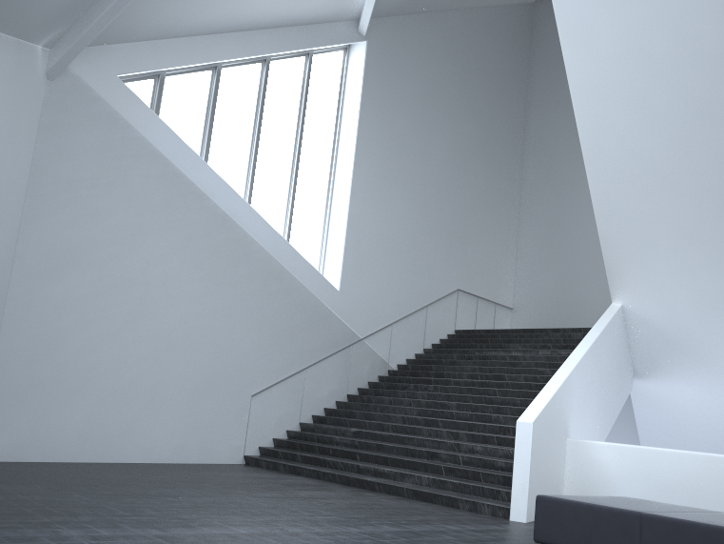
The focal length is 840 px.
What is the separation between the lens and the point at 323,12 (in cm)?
1759

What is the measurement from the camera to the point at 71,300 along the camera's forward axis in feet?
43.0

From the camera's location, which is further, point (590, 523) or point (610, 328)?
point (610, 328)

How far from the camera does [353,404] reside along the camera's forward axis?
17.9 m

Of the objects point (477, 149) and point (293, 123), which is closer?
point (293, 123)

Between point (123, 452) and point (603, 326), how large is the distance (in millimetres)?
8433

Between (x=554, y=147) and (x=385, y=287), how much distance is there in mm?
8557

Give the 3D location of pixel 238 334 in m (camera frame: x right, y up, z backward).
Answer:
(-2.31, -1.17, -15.99)

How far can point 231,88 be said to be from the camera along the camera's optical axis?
54.9 feet

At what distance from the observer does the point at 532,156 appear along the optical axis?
85.1 ft

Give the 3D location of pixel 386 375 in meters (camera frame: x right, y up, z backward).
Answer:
(0.59, -2.44, -19.95)

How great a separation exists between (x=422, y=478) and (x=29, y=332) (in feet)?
20.2

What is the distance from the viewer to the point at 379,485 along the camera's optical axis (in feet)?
42.4

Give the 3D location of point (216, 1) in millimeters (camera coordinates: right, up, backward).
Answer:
(-2468, 4592, -14381)

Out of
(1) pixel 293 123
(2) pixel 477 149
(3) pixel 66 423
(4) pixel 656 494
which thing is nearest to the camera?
(4) pixel 656 494

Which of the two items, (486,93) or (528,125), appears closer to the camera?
(486,93)

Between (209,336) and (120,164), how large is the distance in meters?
3.50

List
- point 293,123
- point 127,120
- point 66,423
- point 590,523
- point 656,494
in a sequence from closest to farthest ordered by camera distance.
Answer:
point 590,523 → point 656,494 → point 66,423 → point 127,120 → point 293,123

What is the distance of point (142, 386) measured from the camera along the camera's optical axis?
1418 centimetres

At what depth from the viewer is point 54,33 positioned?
12.3 meters

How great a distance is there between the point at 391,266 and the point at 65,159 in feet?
29.4

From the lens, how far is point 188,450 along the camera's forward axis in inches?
590

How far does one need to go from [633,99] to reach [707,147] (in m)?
1.30
